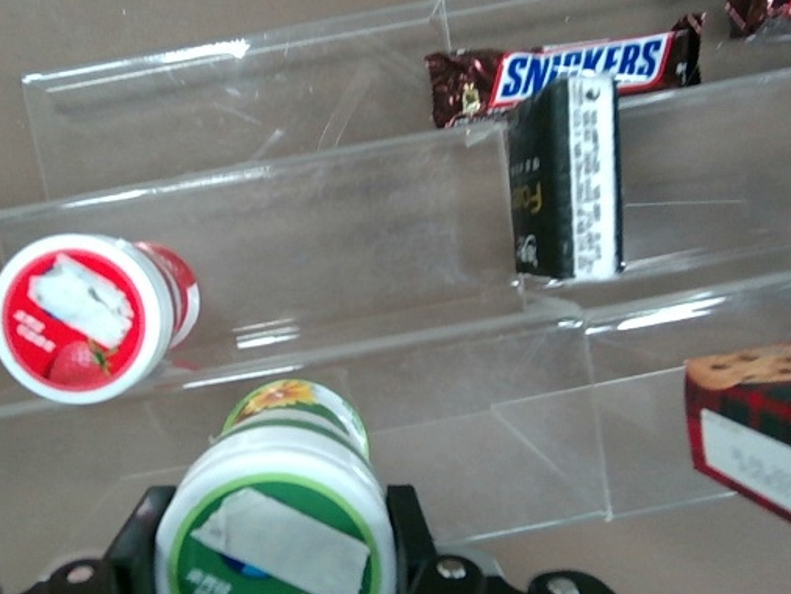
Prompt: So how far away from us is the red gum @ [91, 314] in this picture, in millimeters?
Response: 187 millimeters or so.

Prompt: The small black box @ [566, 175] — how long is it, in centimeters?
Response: Approximately 7.3 centimeters.

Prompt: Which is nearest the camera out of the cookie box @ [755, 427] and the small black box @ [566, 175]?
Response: The closer one is the cookie box.

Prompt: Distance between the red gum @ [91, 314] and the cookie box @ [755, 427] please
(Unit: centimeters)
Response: Straight line: 20.4 centimeters.

